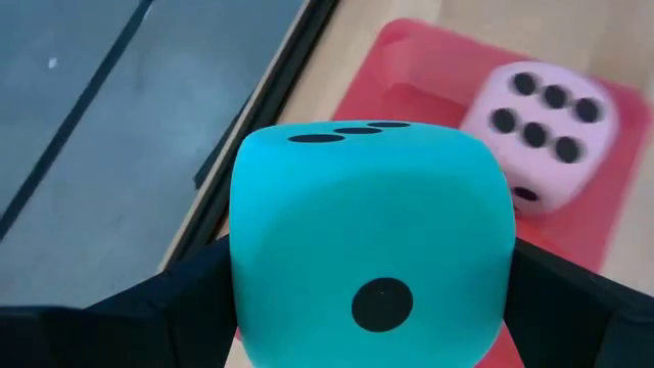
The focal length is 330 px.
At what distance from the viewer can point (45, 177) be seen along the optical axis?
4.275 feet

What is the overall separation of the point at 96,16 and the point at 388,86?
177.9 centimetres

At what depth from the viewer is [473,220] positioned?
79mm

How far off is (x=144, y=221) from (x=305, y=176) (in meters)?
1.332

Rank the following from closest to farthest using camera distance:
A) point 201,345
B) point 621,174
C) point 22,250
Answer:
point 201,345 → point 621,174 → point 22,250

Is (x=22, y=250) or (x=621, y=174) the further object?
(x=22, y=250)

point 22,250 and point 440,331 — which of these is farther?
point 22,250

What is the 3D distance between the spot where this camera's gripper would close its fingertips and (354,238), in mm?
35

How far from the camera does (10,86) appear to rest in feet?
4.742

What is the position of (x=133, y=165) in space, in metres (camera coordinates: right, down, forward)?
(-0.761, -0.087, 1.270)

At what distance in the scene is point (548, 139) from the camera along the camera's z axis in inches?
7.97

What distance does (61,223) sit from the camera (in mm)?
1246

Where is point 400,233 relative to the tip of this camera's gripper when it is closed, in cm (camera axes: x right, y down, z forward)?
(0.6, -0.8, -3.3)

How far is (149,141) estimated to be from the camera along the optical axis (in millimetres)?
1285

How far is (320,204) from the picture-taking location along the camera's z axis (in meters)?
0.073

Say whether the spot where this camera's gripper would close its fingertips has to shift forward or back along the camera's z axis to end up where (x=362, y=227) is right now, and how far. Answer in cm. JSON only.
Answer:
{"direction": "back", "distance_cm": 3.4}

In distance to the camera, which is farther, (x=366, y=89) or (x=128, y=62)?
(x=128, y=62)

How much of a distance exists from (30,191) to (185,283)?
1687mm

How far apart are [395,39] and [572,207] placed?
0.639ft

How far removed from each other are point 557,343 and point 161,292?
0.084 meters

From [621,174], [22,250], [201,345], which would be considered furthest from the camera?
[22,250]

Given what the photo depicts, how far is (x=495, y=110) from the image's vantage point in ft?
0.717

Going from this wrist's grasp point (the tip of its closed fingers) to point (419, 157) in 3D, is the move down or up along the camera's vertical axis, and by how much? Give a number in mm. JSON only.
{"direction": "up", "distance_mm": 26}

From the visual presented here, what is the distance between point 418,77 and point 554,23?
145mm

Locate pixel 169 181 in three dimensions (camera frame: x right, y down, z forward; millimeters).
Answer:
(-604, -23, 1236)

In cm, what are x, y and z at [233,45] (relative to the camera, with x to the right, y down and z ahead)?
(-39.7, -58.4, 135.2)

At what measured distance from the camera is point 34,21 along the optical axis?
5.020 feet
